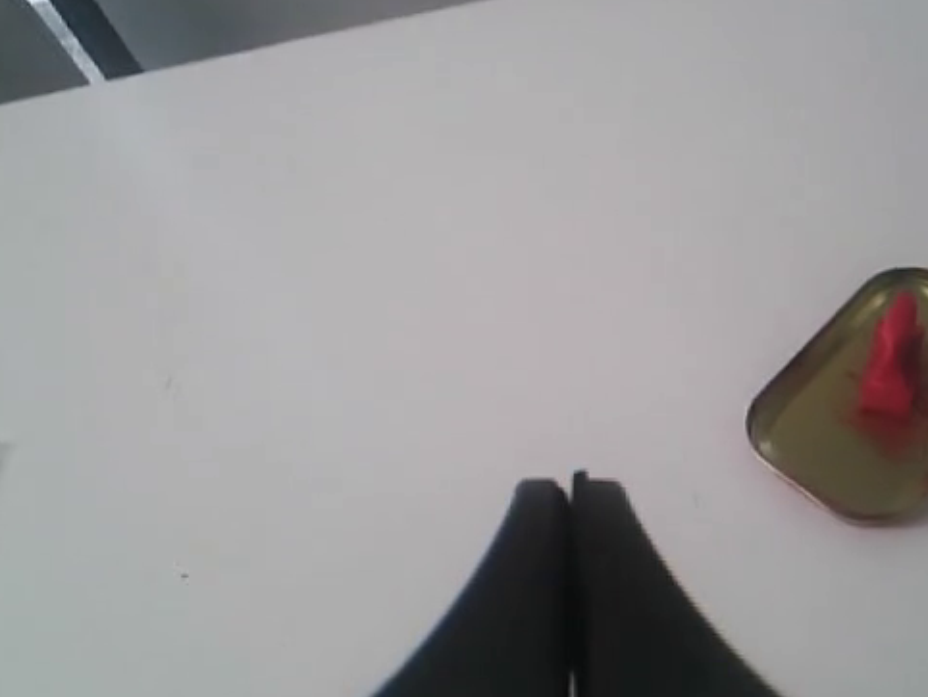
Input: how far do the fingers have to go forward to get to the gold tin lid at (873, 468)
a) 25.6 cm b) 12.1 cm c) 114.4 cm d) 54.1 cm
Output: a
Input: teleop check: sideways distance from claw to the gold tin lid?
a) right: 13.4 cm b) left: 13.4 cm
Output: a
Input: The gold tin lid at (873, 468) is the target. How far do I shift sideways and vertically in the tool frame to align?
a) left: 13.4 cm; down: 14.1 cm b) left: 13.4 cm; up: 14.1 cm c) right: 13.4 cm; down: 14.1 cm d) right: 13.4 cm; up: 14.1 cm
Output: c
